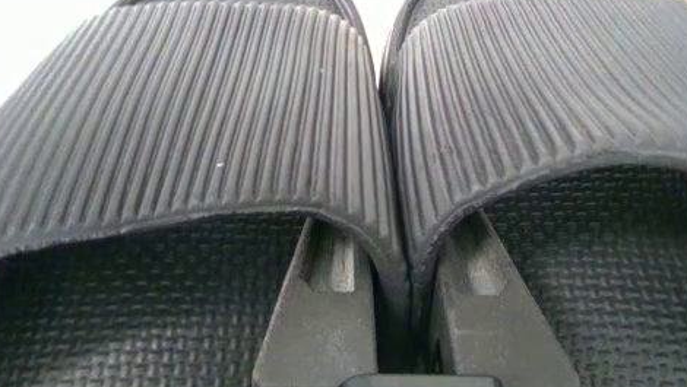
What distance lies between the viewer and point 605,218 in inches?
3.94

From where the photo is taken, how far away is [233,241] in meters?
0.098

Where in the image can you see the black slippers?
(240, 100)

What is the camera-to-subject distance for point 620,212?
0.100 m

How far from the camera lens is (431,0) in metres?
0.129

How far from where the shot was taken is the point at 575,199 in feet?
0.331
